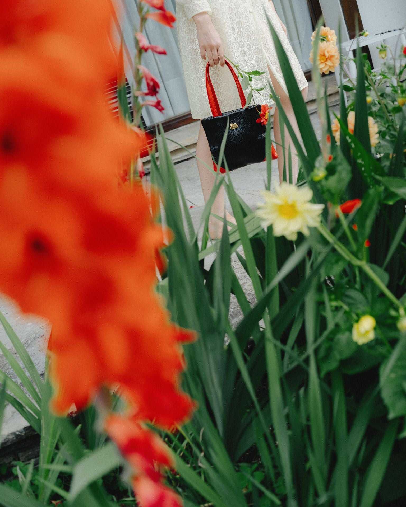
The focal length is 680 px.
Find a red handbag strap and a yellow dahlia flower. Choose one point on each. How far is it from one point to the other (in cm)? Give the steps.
Red handbag strap: at (213, 93), depth ≈ 226.6 cm
Yellow dahlia flower: at (289, 211), depth ≈ 112.4 cm
Gap in the image plane ≈ 47.8 cm
Depth gap = 226.6 − 112.4 = 114.2 cm
Total distance = √(gap in the image plane² + depth gap²) = √(47.8² + 114.2²) = 123.8 cm
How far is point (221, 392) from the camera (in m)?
1.218
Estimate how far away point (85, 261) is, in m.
0.843
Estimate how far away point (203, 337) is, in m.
1.171
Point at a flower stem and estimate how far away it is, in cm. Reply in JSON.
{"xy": [359, 264], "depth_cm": 114.6}
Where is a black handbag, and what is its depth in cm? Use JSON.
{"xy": [238, 131], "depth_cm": 231.7}
